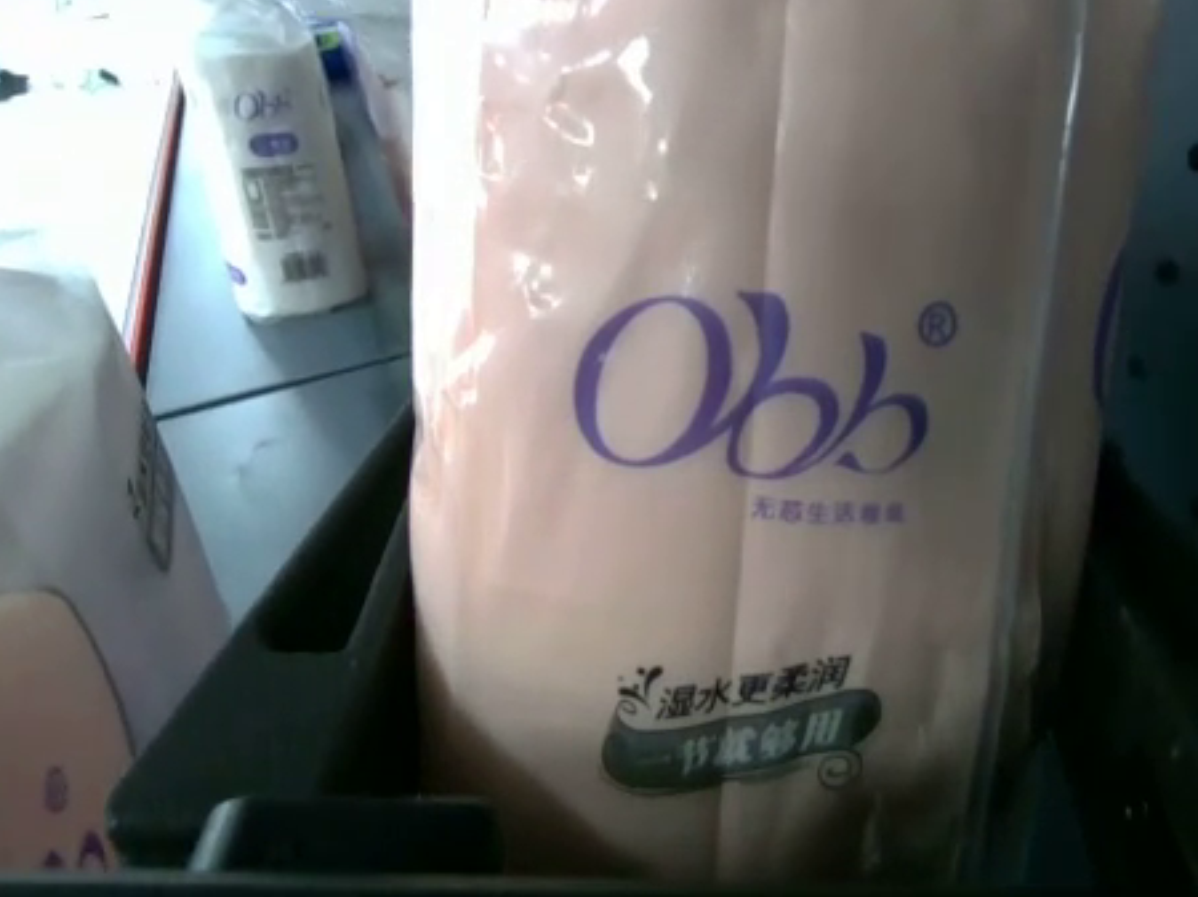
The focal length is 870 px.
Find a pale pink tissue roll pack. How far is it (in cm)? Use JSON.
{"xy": [778, 150], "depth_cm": 6.7}
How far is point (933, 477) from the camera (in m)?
0.076
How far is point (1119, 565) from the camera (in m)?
0.094
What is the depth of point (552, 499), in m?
0.075
